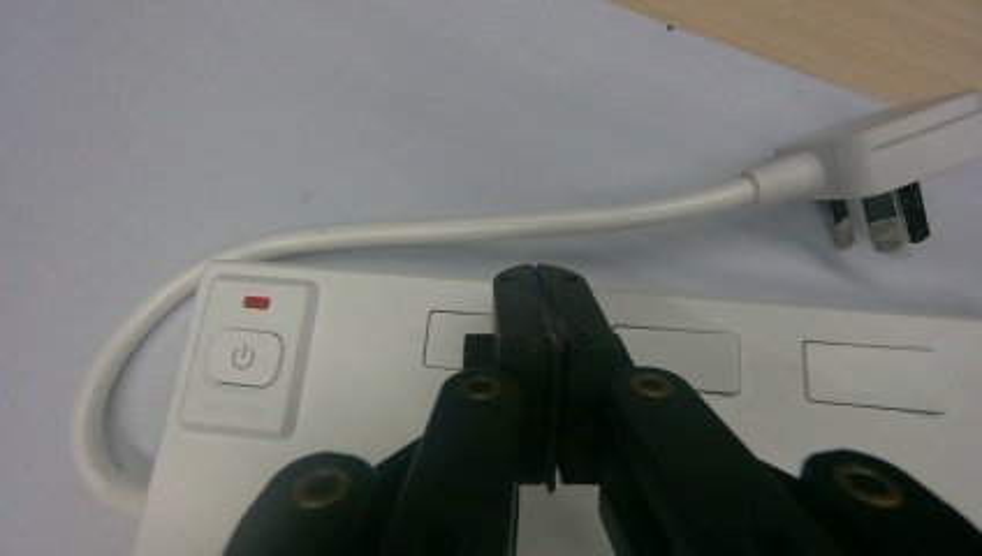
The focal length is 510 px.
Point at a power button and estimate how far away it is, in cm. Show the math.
Position in the image: (246, 353)
Edges: (209, 354), (278, 361)
Size in pixels = sqrt((278 - 209)**2 + (361 - 354)**2) = 69 px
Real size ~ 1.8 cm
Distance from the camera = focal length * real size / size in pixels = 510 * 1.8 / 69 = 13.3 cm
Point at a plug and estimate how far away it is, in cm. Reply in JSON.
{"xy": [897, 144], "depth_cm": 11.6}
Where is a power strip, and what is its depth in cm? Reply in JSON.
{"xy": [323, 353], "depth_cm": 12.2}
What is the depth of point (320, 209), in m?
0.161
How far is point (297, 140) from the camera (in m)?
0.168
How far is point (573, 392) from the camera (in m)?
0.076
